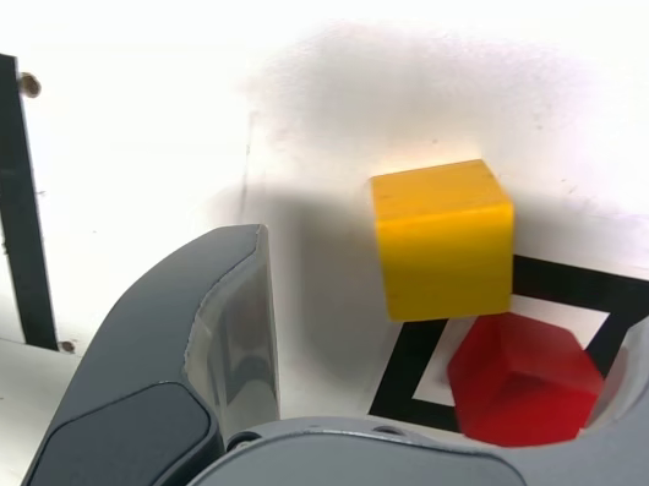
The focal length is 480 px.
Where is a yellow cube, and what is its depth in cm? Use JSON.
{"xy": [443, 218], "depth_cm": 14.7}
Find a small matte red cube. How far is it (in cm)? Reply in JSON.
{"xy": [525, 382], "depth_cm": 17.4}
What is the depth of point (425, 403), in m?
0.240
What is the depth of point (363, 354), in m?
0.229
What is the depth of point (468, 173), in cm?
16.6
